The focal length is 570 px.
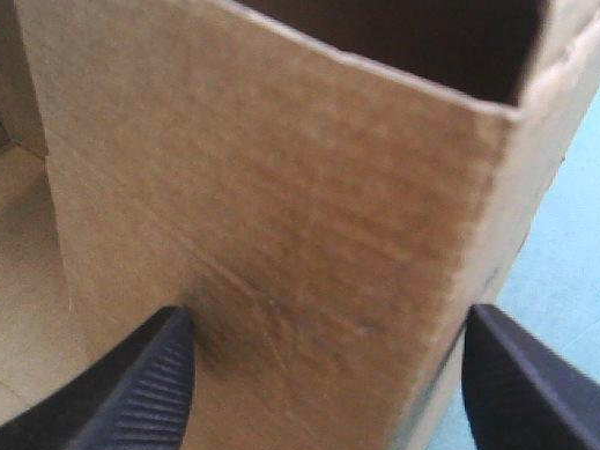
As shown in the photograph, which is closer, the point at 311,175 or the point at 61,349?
the point at 311,175

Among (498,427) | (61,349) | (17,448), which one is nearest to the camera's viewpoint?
(17,448)

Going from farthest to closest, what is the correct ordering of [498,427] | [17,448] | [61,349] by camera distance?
1. [61,349]
2. [498,427]
3. [17,448]

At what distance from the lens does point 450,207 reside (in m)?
0.07

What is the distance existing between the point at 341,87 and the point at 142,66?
0.134 feet

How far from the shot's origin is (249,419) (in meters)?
0.13

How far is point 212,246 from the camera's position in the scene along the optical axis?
110 mm

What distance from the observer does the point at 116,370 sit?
93mm

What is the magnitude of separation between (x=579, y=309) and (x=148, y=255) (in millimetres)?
219

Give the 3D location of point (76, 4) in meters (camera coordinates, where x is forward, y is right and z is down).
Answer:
(0.102, -0.040, -0.039)

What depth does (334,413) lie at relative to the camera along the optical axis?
0.364ft

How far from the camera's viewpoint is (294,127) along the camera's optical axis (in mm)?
83

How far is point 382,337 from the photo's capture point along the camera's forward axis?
0.306ft

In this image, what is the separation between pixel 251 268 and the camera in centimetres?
10.5

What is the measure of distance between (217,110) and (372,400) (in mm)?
57

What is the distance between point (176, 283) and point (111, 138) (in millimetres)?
33

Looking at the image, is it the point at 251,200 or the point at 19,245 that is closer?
the point at 251,200

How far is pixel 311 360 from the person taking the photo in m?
0.11

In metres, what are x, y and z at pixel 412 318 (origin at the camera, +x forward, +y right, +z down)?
(0.088, 0.017, 0.014)

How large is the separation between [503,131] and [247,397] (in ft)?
0.28

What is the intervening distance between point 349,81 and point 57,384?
8.79 inches

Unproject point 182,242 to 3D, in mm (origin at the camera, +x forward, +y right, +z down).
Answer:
(116, -24, 3)

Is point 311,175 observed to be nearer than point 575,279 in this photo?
Yes
